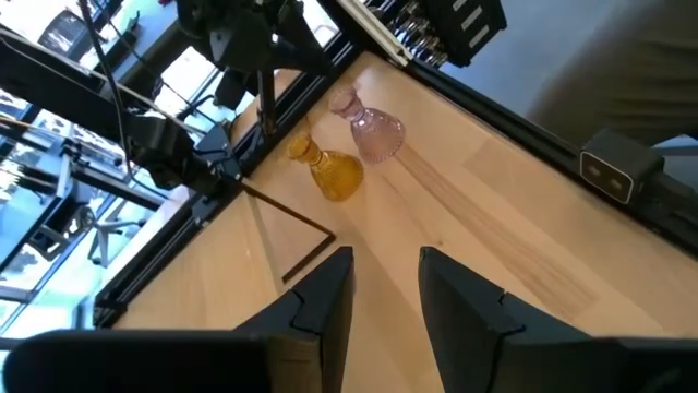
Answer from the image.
Who's farther from the camera here, the point at (159, 192) or the point at (407, 56)?
A. the point at (407, 56) B. the point at (159, 192)
Answer: B.
How far away from the viewer does the point at (585, 293) sit?
A. 132 mm B. 279 mm C. 62 mm
Answer: B.
Could you check which is nearer to the camera, the point at (80, 156) or the point at (172, 243)?
A. the point at (172, 243) B. the point at (80, 156)
Answer: A.
Please identify which of the point at (491, 37) and the point at (622, 262) is nearest the camera.
A. the point at (491, 37) B. the point at (622, 262)
Answer: B.
Next, the distance between the point at (80, 156) and the point at (491, 37).
A. 2252 mm B. 1573 mm C. 1098 mm
Answer: A.
Calculate the distance from the point at (159, 192) to the point at (407, 56).
A. 1035 mm B. 2249 mm C. 477 mm
Answer: B.
